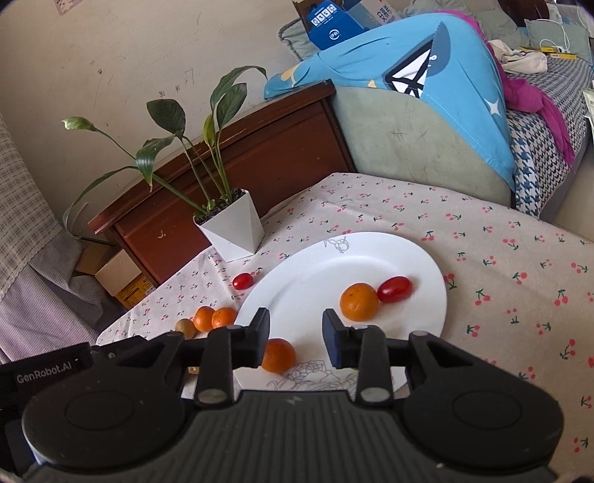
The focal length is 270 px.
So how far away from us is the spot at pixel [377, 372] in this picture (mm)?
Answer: 66 mm.
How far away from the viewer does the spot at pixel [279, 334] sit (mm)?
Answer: 255 mm.
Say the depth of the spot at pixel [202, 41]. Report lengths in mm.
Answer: 640 mm.
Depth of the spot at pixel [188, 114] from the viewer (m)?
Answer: 0.72 m.
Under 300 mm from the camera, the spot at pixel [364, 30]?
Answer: Nope.
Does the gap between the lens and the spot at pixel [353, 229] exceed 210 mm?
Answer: Yep.
